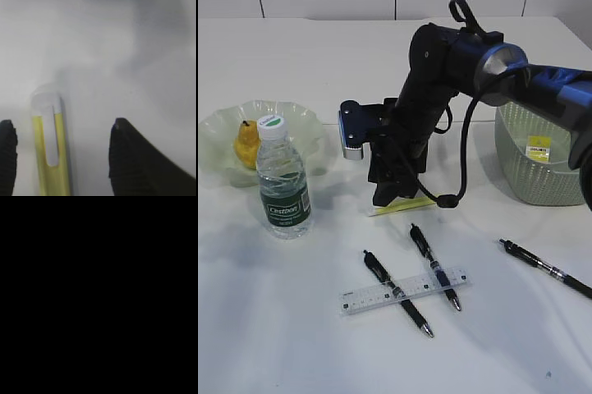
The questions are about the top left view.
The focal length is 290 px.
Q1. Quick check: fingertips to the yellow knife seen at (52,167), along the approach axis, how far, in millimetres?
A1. That'd be 15mm.

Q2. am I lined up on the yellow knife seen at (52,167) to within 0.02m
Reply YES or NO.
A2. NO.

